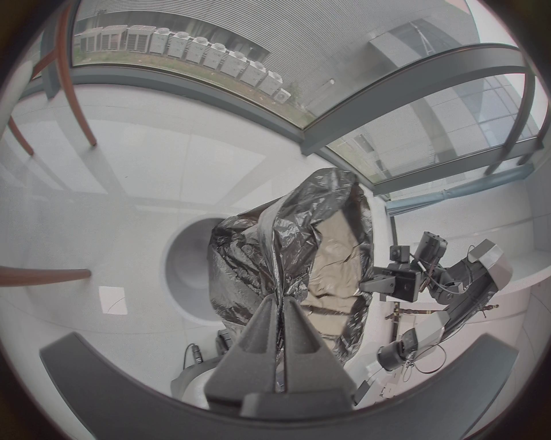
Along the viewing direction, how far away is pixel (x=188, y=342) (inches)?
14.1 in.
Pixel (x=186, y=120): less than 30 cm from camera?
No.
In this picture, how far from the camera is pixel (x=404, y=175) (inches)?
55.7 in.
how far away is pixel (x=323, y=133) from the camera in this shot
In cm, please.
74.2 cm.
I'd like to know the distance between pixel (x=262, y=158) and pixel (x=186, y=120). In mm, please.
371 mm.
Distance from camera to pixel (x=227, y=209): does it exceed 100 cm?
No.
